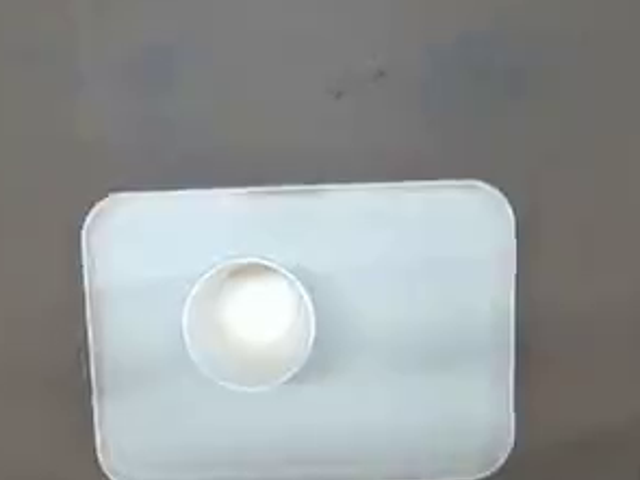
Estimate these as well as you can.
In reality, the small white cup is 0.092 m wide.
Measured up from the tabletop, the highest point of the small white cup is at 0.022 m.
